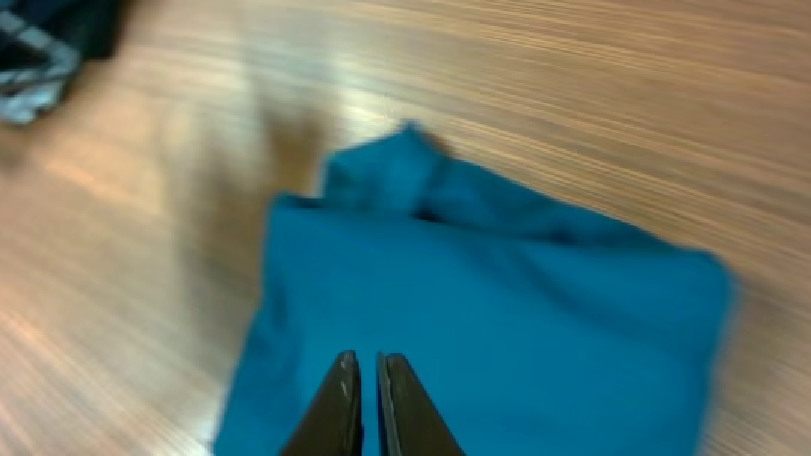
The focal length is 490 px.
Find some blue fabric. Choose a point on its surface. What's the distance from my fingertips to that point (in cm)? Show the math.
Where the fingertips would meet: at (377, 374), depth ≈ 9.5 cm
Blue fabric: at (550, 314), depth ≈ 22.9 cm
Forward = object depth − fingertip depth = 22.9 − 9.5 = 13.4 cm
Right of the fingertips ≈ 8.1 cm
Down from the fingertips ≈ 2.1 cm
Straight-line distance = √(forward² + right² + down²) = √(13.4² + 8.1² + 2.1²) = 15.8 cm
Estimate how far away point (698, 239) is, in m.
0.255
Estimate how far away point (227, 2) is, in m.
0.414
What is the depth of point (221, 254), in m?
0.370
